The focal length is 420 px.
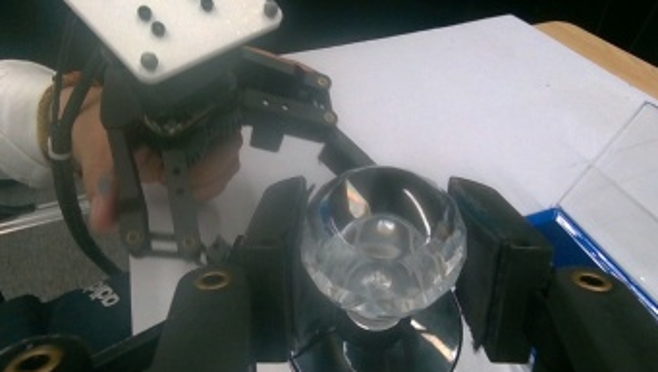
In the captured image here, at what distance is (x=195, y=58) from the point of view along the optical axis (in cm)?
15.8

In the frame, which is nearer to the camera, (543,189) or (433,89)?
(543,189)

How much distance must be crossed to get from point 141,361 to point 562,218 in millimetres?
278

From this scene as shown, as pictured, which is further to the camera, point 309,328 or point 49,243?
point 49,243

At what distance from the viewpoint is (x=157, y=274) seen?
271mm

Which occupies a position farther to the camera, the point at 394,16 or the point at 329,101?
the point at 394,16

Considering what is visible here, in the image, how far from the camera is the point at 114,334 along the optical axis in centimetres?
29.7

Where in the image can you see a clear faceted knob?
(383, 239)

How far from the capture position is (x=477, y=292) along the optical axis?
0.272 feet

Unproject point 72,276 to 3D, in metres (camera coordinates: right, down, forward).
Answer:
(-0.660, 0.234, 1.087)

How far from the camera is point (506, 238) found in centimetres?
7.5

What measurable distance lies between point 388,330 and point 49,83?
265mm

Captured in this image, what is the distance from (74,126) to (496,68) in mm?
406

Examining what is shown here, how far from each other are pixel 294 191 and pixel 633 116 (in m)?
0.242

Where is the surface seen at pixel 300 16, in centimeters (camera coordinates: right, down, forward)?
(-7.2, -42.7, 107.1)

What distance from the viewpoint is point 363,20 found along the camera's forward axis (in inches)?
45.75

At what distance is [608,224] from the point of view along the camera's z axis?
29.0 cm

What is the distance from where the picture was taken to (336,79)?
442 mm
